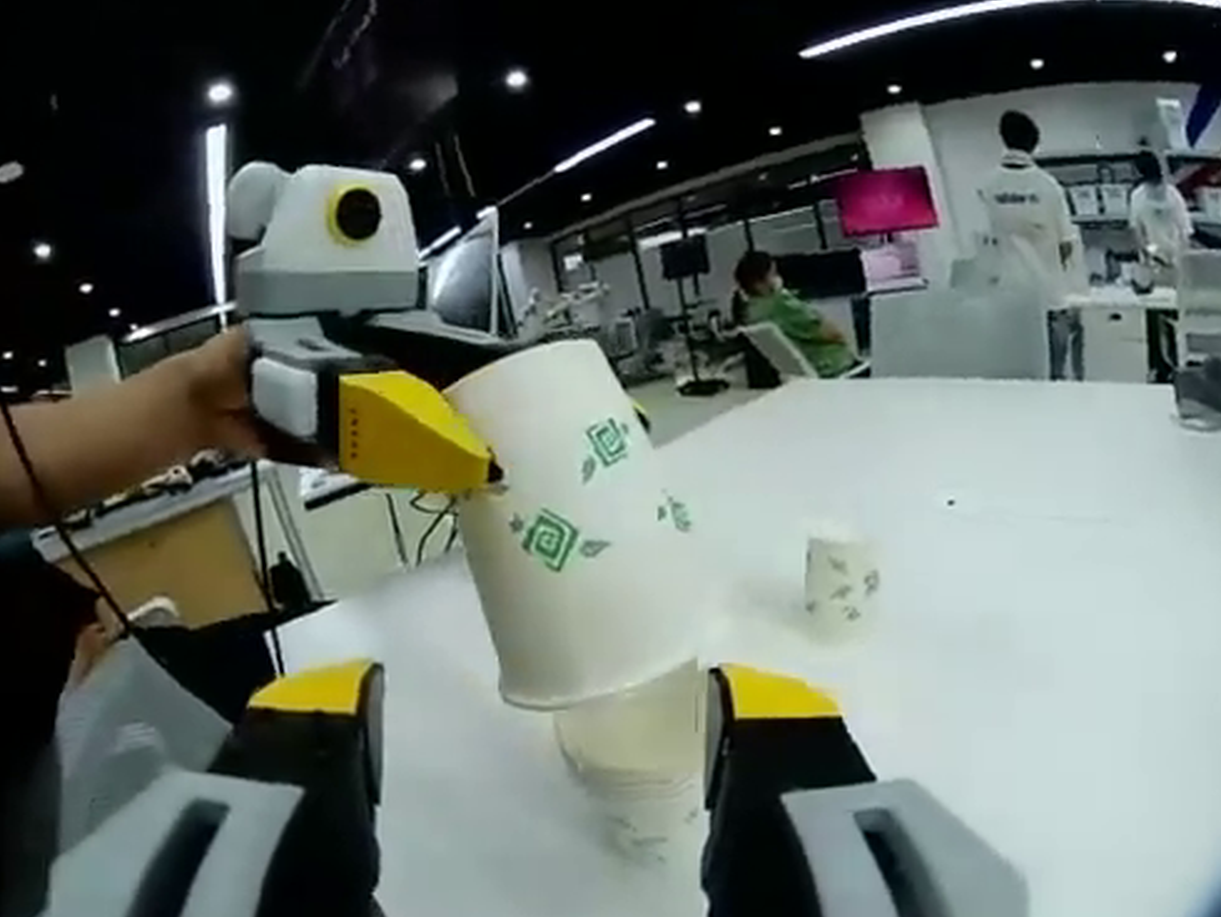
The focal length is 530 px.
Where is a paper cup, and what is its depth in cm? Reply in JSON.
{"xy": [579, 554], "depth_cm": 11.8}
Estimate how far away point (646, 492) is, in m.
0.127
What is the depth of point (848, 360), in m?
1.929
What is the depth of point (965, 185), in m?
3.161
